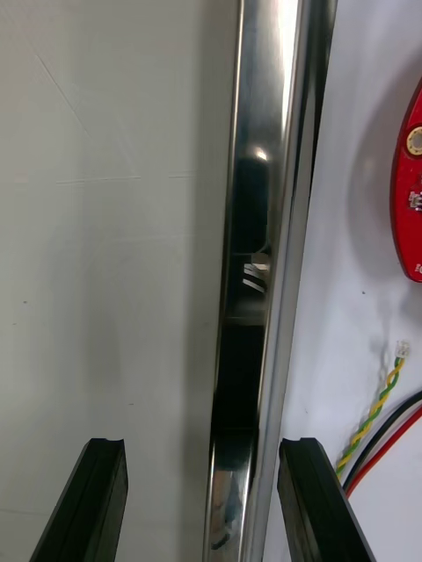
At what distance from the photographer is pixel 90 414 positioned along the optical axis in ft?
0.406

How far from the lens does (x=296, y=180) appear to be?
78 mm

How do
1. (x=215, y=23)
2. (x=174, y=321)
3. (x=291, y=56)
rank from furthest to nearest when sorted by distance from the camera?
(x=174, y=321) > (x=215, y=23) > (x=291, y=56)

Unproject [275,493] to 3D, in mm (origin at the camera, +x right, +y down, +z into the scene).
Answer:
(26, 78, 126)

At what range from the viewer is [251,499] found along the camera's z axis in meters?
0.094

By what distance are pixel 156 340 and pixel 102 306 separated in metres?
0.021

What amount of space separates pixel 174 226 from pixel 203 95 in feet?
0.118

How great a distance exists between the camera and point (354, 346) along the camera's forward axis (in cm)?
10.8

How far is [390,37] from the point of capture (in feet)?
0.276

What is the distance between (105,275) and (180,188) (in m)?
0.036

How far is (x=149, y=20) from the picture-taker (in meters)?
0.088

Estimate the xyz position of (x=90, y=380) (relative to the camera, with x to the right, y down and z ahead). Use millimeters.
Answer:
(-39, 35, 119)

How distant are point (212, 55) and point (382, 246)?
0.230 feet

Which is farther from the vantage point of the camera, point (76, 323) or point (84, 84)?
point (76, 323)

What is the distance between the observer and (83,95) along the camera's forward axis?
0.094 meters

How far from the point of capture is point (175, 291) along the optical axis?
0.108m

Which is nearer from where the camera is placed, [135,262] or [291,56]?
[291,56]
